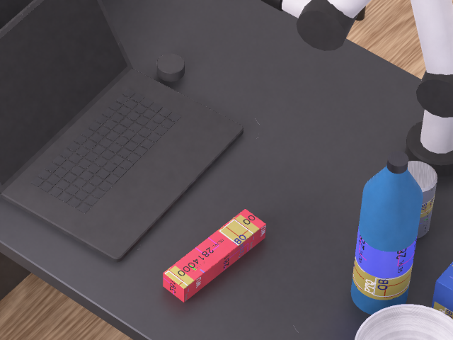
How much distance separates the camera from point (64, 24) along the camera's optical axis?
3074mm

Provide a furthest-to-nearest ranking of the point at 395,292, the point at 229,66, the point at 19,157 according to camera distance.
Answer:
the point at 229,66, the point at 19,157, the point at 395,292

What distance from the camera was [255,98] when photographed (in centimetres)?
317.4

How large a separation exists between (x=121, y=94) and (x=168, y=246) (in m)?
0.331

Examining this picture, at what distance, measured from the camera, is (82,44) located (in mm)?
3107

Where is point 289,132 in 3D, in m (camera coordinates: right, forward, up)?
(0.106, 3.124, 0.063)

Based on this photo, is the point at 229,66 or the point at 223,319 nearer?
the point at 223,319

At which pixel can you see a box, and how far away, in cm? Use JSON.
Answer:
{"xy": [214, 255], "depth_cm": 289.7}

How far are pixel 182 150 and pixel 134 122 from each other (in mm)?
103

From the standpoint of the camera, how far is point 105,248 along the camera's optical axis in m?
2.930

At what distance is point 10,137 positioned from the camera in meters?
3.005

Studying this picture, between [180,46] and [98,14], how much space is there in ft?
0.619

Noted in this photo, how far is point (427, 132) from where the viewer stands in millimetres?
3033

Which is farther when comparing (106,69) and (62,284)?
(106,69)

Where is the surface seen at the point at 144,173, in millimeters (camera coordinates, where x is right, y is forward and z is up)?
(-133, 3037, -6)

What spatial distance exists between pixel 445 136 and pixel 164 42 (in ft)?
1.791

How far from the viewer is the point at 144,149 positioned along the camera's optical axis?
3.071 metres

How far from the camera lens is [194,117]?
123.01 inches
